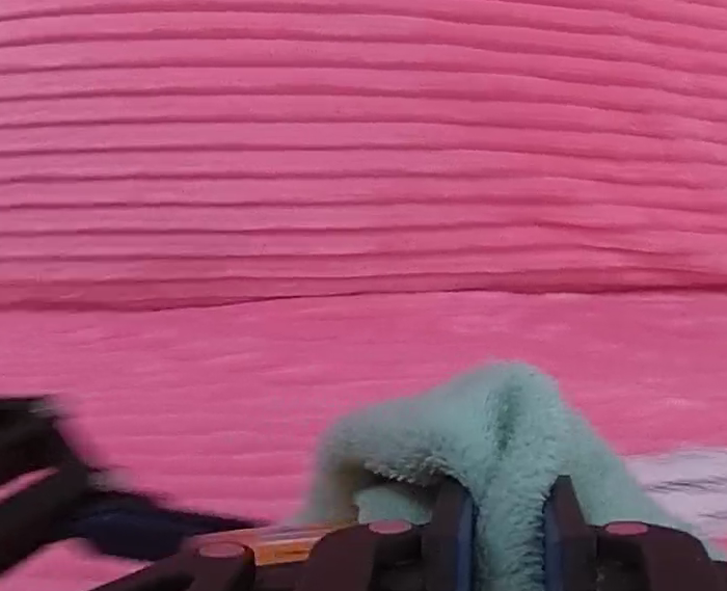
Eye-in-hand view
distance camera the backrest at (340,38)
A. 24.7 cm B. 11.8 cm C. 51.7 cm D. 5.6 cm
C. 51.7 cm
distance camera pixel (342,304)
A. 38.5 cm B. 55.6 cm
B. 55.6 cm
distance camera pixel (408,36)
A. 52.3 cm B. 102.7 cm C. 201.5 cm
A. 52.3 cm
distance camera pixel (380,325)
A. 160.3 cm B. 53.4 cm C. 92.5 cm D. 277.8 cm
B. 53.4 cm
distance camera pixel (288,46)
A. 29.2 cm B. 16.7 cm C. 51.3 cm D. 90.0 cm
C. 51.3 cm
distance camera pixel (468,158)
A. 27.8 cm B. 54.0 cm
B. 54.0 cm
